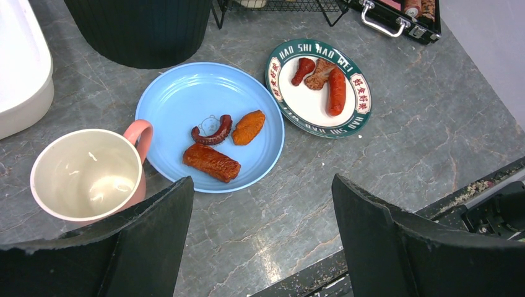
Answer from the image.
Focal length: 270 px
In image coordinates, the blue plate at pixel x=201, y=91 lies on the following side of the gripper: left.
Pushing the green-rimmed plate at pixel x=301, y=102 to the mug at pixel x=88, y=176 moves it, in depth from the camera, closer
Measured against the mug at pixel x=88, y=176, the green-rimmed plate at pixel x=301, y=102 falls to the right in the image.
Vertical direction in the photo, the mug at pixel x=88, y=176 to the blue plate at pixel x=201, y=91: up.
